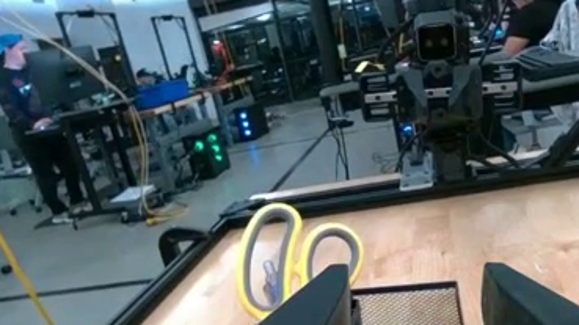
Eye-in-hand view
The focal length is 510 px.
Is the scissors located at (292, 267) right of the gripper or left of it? The answer is left.
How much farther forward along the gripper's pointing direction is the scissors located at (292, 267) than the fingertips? Approximately 172 millimeters.
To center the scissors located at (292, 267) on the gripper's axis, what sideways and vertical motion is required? It's 54 millimeters left and 90 millimeters down in the gripper's frame.
